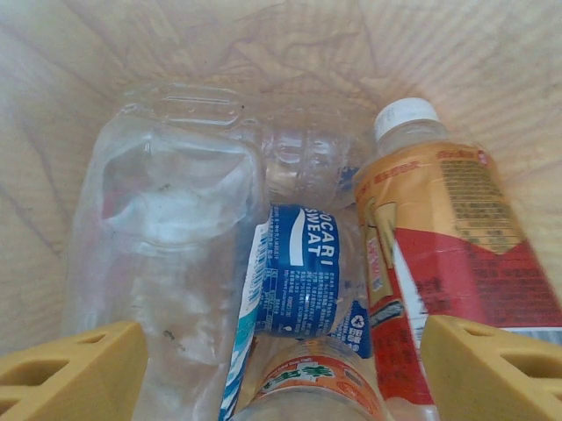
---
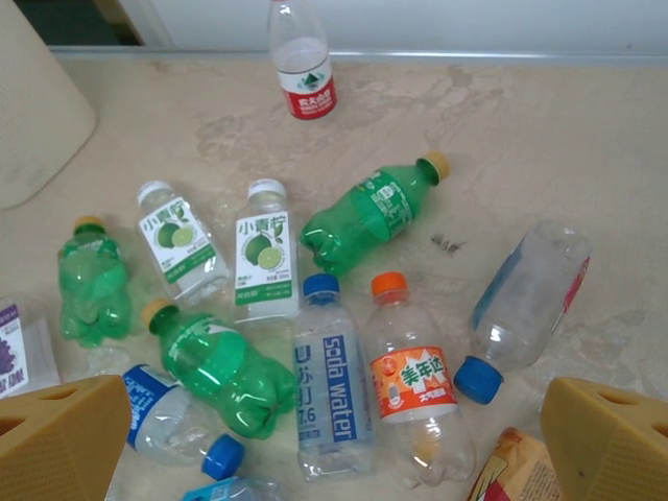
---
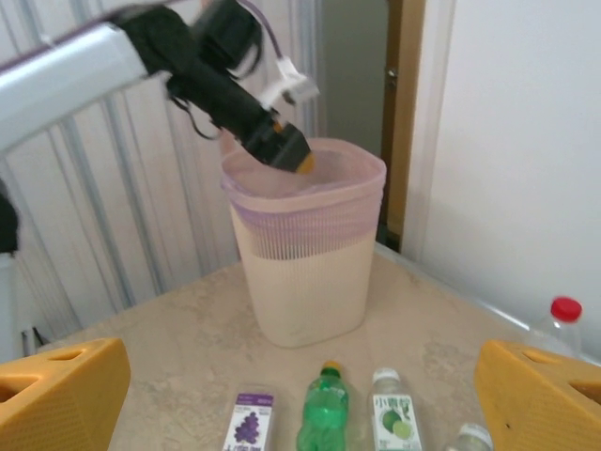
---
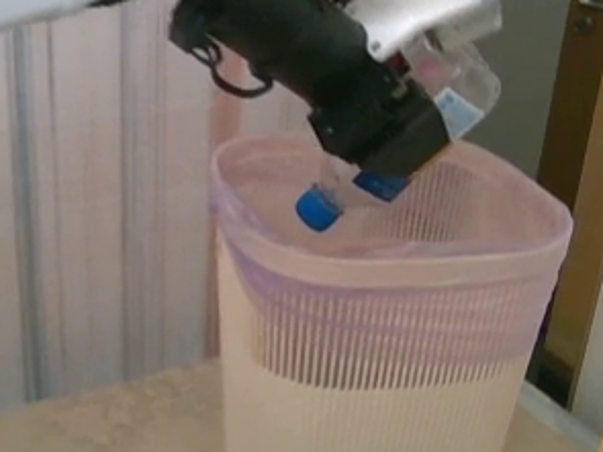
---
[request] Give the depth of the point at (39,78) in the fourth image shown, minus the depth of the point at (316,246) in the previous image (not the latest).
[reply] 22.1 centimetres
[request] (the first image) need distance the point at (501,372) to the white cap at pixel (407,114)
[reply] 11.7 centimetres
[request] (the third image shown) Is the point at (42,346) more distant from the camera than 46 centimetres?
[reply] Yes
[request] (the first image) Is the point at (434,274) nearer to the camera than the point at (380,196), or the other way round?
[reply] The point at (434,274)
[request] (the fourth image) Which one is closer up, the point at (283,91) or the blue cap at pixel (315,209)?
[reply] The blue cap at pixel (315,209)
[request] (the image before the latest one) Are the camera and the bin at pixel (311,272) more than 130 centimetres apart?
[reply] No
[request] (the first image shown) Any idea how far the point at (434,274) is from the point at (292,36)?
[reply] 10.4 centimetres
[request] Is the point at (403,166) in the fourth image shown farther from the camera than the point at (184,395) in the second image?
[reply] Yes
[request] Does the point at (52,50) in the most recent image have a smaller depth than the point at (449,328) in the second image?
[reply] No
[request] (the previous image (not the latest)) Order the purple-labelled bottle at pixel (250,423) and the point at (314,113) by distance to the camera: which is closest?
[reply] The purple-labelled bottle at pixel (250,423)
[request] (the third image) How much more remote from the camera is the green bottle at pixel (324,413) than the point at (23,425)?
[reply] 42.7 centimetres
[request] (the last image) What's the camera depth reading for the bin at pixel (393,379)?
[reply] 55.6 centimetres
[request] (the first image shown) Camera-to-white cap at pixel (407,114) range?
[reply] 15.2 centimetres
